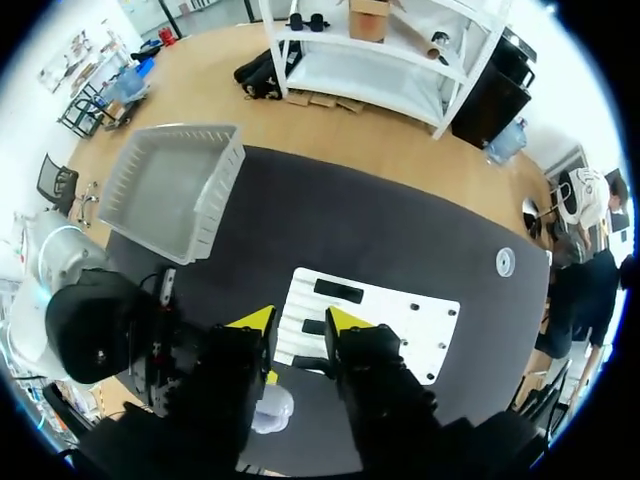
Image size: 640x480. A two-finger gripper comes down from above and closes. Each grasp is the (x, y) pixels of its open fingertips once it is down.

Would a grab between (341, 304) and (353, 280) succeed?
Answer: Yes

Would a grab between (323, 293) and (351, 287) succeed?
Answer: No

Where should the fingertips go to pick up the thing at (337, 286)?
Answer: [[333, 304], [340, 276]]

